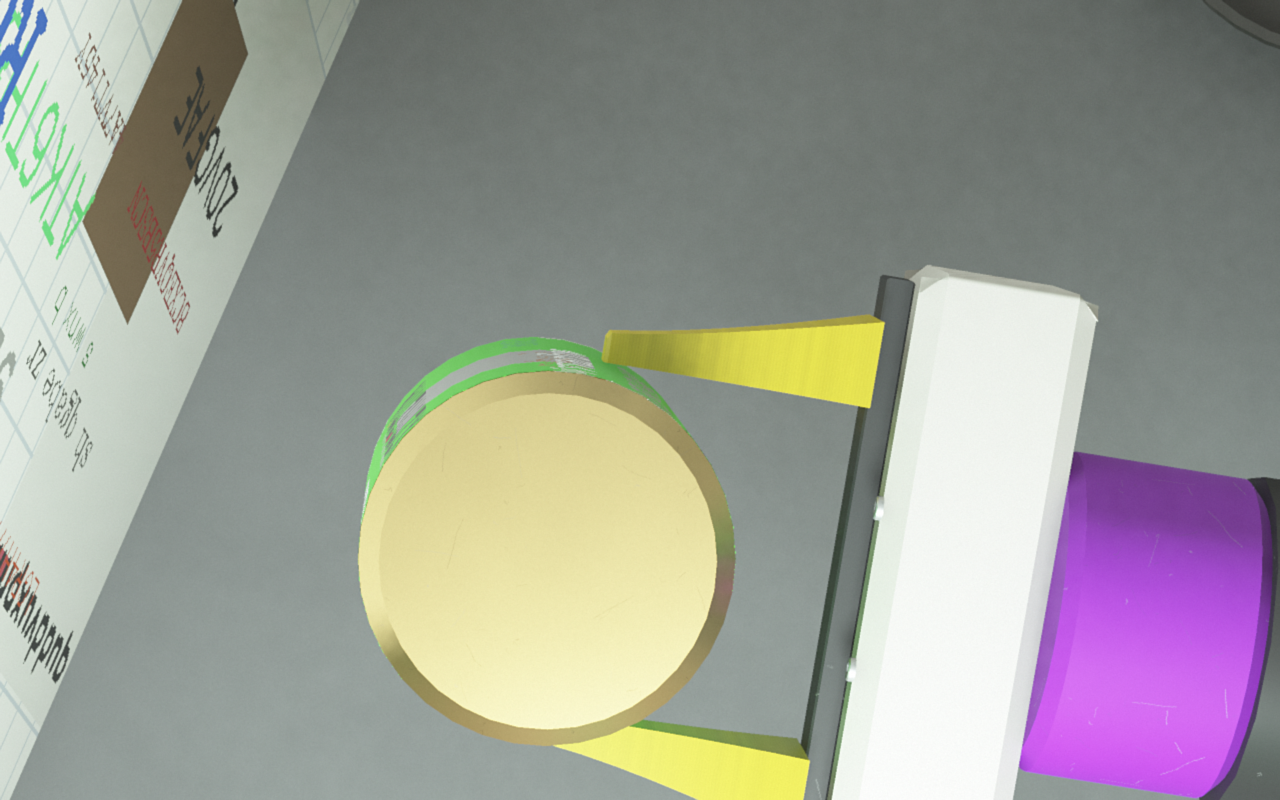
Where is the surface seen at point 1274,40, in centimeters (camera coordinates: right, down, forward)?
(16.8, -9.5, 105.2)

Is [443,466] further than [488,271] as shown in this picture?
No

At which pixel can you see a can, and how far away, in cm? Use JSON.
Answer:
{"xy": [543, 544], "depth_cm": 77.6}

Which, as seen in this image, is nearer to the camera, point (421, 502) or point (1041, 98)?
point (421, 502)

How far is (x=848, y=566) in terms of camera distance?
82.8cm

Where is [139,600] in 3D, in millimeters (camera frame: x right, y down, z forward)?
(-131, 53, 1043)

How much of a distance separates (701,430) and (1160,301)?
0.419ft

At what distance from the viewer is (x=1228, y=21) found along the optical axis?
1.058 metres

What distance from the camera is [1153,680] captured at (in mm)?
807

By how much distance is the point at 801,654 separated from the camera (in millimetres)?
1035

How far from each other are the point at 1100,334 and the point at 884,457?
24.6 cm

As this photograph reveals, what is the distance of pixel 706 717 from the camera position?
1.031 metres

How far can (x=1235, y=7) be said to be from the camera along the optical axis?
107.0 cm

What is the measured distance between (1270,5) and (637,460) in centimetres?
36.8

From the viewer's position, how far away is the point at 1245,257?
1066 millimetres

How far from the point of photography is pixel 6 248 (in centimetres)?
85.5
